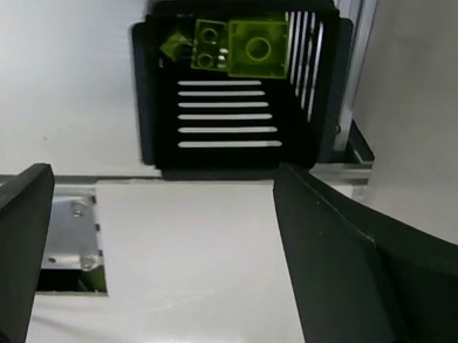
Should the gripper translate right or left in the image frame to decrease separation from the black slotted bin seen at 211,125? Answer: right
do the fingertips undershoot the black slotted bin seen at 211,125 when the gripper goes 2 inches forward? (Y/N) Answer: Y
